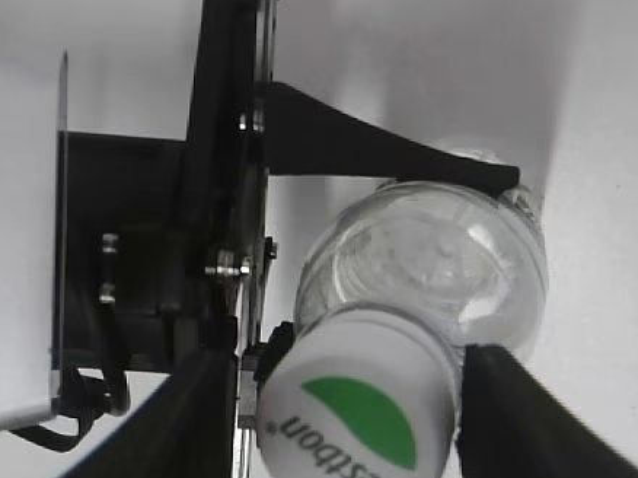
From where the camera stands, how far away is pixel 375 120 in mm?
286

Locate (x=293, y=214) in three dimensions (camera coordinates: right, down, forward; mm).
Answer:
(-11, -10, 306)

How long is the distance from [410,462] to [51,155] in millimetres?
77

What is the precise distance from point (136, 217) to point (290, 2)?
5.67 inches

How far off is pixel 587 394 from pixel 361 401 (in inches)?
8.24

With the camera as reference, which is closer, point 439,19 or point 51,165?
point 51,165

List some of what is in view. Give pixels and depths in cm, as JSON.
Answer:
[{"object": "cap", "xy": [357, 432], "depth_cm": 11.0}]

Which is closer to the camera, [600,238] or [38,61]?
[38,61]

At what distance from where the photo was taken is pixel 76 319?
18.3 centimetres

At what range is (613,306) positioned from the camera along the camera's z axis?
27.6 centimetres

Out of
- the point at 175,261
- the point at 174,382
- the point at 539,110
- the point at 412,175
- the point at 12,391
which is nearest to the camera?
the point at 174,382

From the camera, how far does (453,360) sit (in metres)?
0.124

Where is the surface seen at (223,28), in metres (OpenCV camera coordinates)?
(-0.026, -0.057, 0.197)

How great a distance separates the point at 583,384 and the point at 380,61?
15.3cm

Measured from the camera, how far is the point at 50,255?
12.4cm

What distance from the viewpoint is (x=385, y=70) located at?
28.1cm

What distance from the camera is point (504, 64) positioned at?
26.7 centimetres

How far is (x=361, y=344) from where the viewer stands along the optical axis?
114 millimetres
